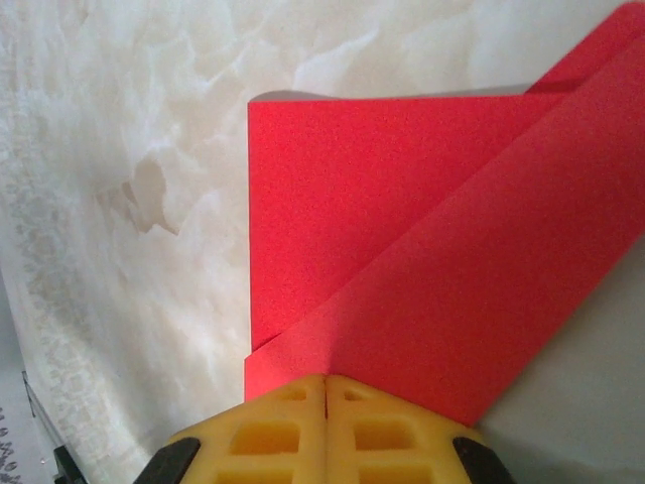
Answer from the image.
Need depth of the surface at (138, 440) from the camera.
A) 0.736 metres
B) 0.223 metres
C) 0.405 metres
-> B
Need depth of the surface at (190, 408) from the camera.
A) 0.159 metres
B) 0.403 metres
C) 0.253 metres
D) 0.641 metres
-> A
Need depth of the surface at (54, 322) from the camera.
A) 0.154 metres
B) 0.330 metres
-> B
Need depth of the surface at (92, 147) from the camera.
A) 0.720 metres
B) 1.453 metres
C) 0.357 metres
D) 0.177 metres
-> D
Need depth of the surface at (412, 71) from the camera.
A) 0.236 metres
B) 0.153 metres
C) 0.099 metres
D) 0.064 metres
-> D
